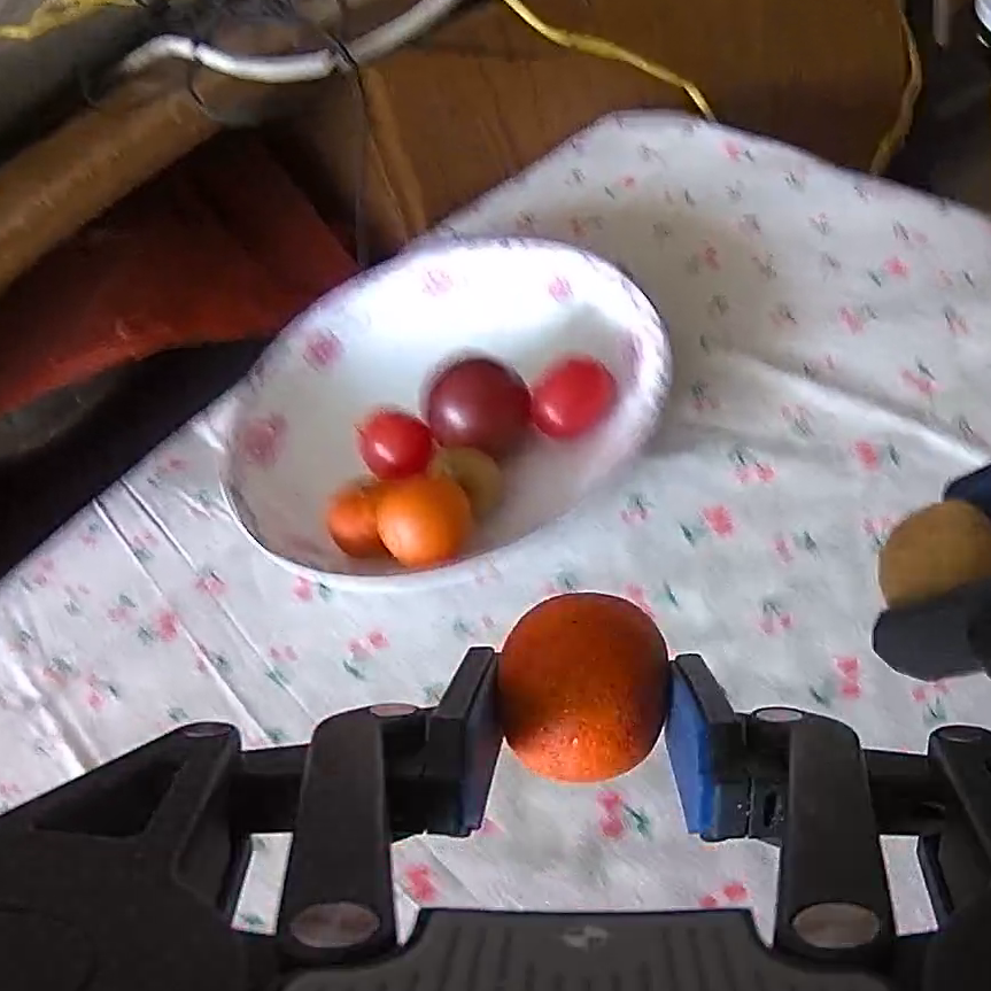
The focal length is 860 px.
* **the red tomato near x=574, y=393 distance to camera:** 11.9 inches
* **true distance the red tomato near x=574, y=393 to the small tan round fruit near x=944, y=548:** 6.7 inches
* **the small tan round fruit near x=944, y=548 z-depth:** 6.2 inches
* **the red tomato near x=574, y=393 aperture needed:** 1.3 inches
* **the white flowered bowl near x=363, y=351 width:** 6.9 inches
